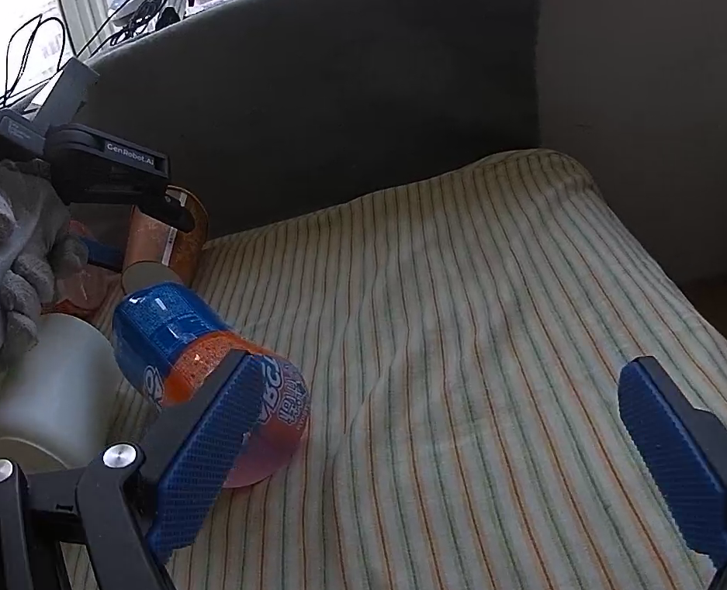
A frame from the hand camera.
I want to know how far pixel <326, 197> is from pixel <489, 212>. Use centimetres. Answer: roughly 17.6 cm
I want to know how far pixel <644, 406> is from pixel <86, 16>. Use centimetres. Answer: roughly 139.3 cm
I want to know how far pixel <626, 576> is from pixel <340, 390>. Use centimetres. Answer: roughly 15.9 cm
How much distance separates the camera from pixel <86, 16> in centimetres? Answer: roughly 95.2 cm
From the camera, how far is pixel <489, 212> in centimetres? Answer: roughly 31.7 cm
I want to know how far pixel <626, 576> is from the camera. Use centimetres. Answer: roughly 12.4 cm
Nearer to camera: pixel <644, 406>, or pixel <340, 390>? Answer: pixel <644, 406>
